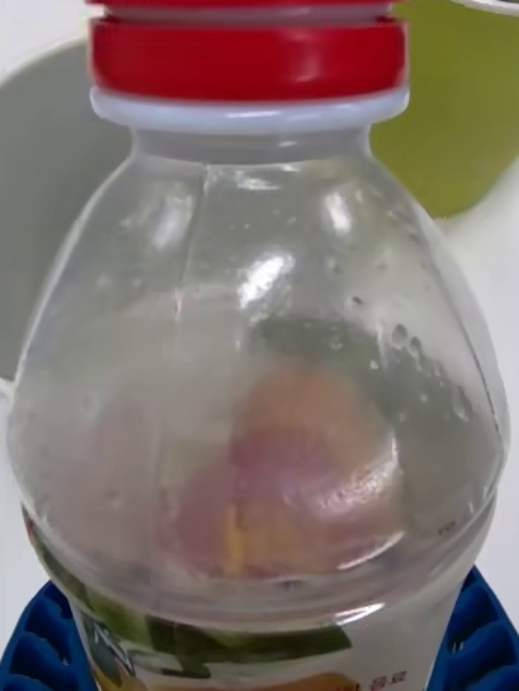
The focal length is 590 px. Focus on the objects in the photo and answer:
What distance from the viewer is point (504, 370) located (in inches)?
18.45

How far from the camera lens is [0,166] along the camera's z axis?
31.5cm

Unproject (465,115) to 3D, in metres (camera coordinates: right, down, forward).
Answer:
(0.133, -0.149, 0.386)

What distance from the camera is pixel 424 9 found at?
32.3cm

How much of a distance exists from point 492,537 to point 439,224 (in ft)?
0.867

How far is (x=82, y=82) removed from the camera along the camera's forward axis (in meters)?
0.318

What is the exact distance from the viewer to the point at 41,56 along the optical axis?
0.969 feet

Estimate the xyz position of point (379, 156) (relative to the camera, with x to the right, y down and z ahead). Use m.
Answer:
(0.093, -0.146, 0.462)

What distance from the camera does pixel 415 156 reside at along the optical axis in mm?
441

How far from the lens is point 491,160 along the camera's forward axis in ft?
1.447

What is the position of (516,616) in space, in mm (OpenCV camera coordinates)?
(181, 191, 404)

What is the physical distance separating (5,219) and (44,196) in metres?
0.031

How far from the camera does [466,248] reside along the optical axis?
1.665 ft

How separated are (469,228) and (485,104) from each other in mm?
155

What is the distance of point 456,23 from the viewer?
32.0 cm

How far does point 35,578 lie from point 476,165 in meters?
0.442
